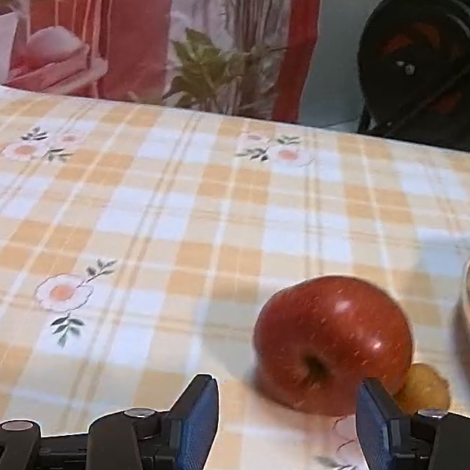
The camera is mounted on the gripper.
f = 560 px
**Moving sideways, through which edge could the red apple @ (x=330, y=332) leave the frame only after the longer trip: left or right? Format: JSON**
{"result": "left"}

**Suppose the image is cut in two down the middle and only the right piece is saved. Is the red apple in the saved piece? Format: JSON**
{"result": "yes"}

